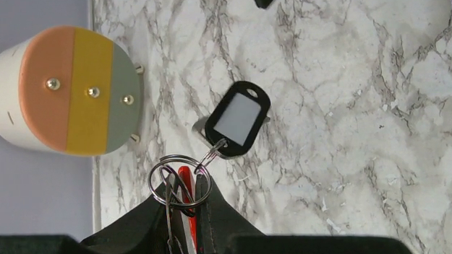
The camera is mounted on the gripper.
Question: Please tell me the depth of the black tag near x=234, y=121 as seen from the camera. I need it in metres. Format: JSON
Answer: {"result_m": 0.143}

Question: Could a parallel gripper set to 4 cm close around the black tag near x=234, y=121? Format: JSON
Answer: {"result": true}

